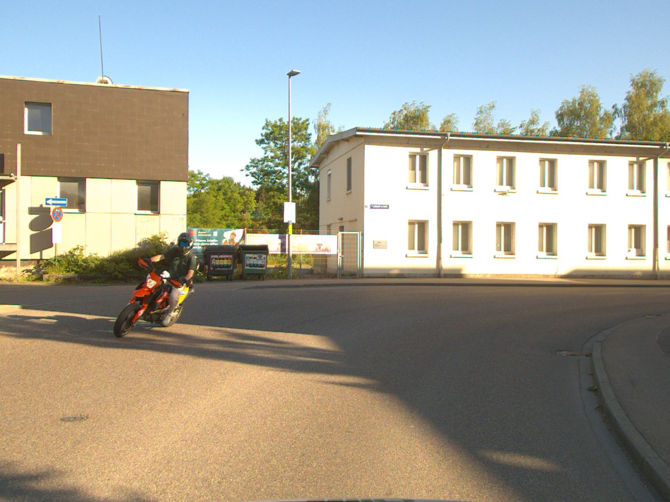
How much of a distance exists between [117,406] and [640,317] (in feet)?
49.6

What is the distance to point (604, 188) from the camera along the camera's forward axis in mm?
33910

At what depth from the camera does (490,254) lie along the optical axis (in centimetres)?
3249

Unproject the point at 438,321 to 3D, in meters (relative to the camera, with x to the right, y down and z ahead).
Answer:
(2.27, 1.48, 14.85)

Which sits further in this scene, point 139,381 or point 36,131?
point 36,131

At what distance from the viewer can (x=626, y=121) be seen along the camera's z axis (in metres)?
73.6

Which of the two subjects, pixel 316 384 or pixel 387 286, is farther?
pixel 387 286

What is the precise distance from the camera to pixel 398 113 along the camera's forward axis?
71.4 meters

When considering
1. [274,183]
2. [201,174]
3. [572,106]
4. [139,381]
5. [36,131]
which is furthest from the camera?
[572,106]

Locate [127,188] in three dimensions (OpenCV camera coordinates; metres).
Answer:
(-8.57, -2.48, 27.70)

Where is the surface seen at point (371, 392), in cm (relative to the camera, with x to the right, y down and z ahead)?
(40, 148, 745)

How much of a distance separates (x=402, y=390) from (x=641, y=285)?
2658 centimetres

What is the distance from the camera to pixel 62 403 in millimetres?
6383

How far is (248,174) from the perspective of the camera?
66.7m

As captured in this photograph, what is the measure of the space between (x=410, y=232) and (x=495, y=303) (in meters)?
12.2

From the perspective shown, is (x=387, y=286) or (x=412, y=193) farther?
(x=412, y=193)

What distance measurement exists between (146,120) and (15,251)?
7.18 metres

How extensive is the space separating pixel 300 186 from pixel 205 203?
15536 mm

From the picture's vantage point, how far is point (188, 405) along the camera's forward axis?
6502mm

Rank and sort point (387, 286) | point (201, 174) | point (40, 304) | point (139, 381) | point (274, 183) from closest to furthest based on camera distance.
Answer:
point (139, 381), point (40, 304), point (387, 286), point (201, 174), point (274, 183)

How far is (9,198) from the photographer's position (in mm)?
26281

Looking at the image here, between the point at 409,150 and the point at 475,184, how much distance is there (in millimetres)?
3640

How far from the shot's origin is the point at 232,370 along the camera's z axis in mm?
8309
